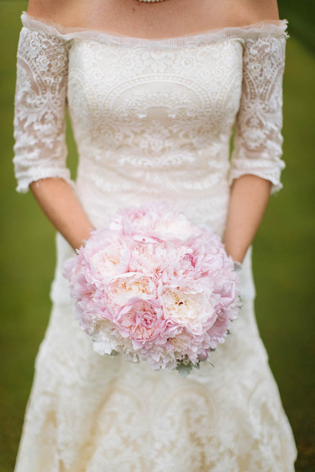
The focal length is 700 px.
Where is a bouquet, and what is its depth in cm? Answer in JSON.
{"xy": [155, 289], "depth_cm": 97.0}
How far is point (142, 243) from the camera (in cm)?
101.1
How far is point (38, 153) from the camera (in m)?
1.21
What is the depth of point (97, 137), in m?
1.19
